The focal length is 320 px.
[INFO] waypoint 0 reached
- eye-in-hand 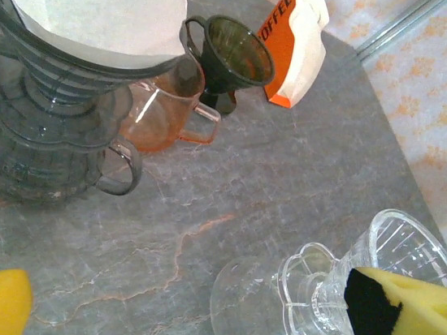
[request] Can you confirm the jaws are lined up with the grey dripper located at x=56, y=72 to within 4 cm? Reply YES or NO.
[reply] NO
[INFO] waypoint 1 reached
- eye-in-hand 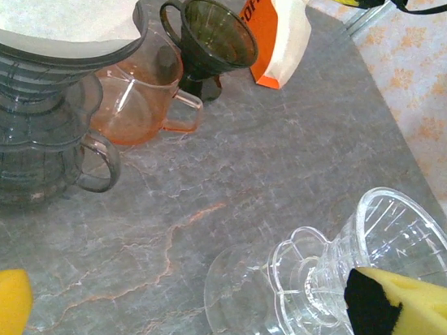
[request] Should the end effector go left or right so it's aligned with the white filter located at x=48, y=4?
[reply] The answer is left.
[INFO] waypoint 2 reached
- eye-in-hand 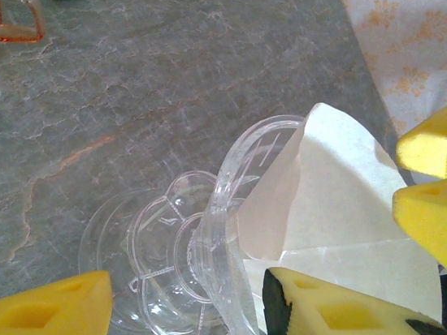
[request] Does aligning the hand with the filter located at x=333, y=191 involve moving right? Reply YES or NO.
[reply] YES
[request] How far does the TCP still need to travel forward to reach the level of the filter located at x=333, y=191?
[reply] About 5.9 cm.
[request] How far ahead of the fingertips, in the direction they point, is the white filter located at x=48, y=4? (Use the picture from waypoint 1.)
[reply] 6.6 cm in the pointing direction.
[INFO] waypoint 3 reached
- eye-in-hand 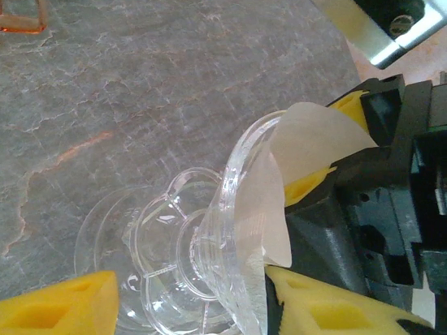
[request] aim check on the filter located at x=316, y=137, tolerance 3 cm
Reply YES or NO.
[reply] NO
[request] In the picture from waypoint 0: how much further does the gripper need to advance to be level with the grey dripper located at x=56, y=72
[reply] About 8.0 cm.
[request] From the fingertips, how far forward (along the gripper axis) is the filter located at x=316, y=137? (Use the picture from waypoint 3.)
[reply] Roughly 5.6 cm.
